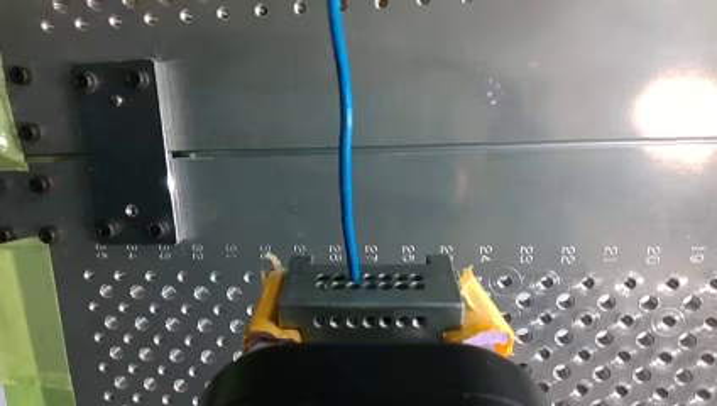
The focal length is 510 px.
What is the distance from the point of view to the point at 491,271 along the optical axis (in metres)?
0.27

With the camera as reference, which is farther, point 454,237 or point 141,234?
point 141,234

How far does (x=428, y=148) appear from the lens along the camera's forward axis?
257mm

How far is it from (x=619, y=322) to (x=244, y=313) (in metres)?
0.20

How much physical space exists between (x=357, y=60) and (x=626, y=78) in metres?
0.13

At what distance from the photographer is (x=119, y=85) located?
0.887 ft

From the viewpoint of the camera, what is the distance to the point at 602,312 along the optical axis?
10.31 inches

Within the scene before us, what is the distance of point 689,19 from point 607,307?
5.49 inches

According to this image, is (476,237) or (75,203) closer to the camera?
(476,237)

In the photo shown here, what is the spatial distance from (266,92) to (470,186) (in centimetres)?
11.6

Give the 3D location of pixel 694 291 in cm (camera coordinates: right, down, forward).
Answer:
(16.5, 3.7, 25.2)

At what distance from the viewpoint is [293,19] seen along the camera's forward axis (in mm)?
253

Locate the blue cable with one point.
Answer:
(344,127)

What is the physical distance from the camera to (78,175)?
291 mm

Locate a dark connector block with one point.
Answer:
[369, 288]

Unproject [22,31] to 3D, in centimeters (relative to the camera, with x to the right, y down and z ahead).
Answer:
(-18.3, -10.1, 27.6)

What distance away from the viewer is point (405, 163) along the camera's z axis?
0.854ft

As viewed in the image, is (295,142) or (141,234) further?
(141,234)

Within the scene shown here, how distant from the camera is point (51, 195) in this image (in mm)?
296
